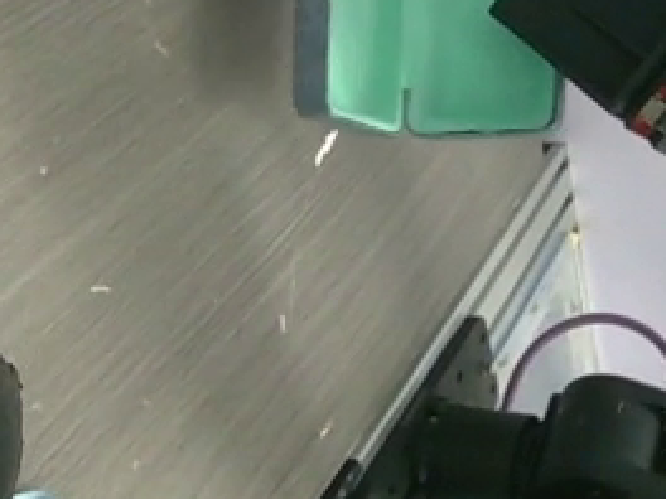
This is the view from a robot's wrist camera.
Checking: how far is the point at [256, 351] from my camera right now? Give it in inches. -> 19.0
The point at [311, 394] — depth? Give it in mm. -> 528
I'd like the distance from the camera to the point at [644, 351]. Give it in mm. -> 904
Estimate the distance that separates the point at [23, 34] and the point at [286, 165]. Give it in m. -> 0.165
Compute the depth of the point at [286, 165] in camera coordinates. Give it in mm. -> 498
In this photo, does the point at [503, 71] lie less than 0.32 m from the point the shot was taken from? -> no
